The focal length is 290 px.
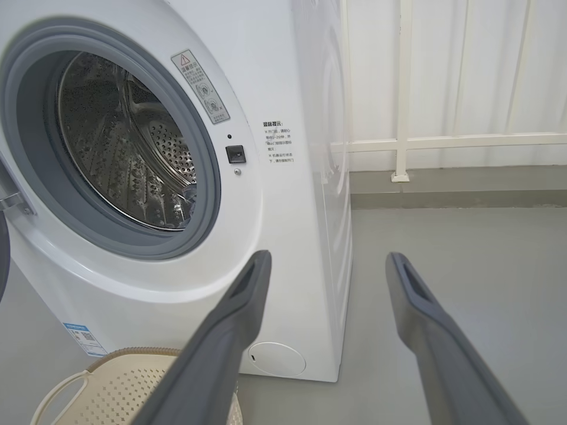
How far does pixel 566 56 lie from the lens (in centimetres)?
77.2

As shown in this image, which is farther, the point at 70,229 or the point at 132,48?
the point at 70,229

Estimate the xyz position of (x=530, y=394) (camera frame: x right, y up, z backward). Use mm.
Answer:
(412, -308, -423)

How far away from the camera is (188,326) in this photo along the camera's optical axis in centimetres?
50.8

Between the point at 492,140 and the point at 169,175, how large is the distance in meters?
1.02

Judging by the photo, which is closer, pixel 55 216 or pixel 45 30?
pixel 45 30

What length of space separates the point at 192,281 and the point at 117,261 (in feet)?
0.43

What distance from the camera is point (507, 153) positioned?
0.99 metres

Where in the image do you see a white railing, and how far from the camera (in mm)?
(502, 140), 903 mm

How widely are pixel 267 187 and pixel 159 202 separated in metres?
0.44

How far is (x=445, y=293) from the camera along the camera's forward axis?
643 mm

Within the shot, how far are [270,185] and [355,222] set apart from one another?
2.306 feet

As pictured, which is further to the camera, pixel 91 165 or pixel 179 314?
pixel 91 165

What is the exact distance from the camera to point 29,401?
0.61 m

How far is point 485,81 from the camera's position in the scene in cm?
86.2

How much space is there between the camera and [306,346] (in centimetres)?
46.2

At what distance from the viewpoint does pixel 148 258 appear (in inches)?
18.77

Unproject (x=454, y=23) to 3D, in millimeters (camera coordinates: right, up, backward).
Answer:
(522, 583, -811)
